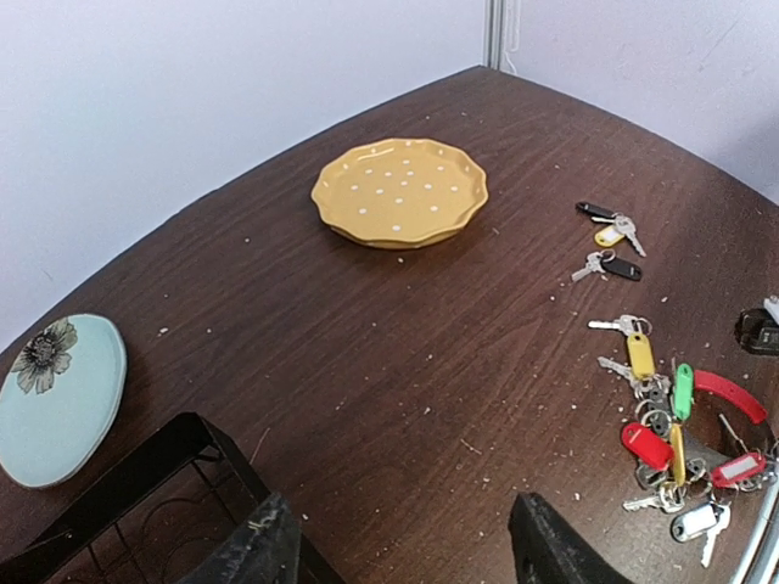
the silver key at 723,520 vertical alignment error from the gripper's centerline, hand camera (inches; positive means down):
6.3
the yellow scalloped plate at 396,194 from fingertips, gripper axes (inches; positive means right and down and forward):
(-0.5, -0.4, 15.8)
the silver key at 723,520 L/R of the gripper:
right
lateral gap from the fingertips to the green tag (inches; count right as positive):
9.3
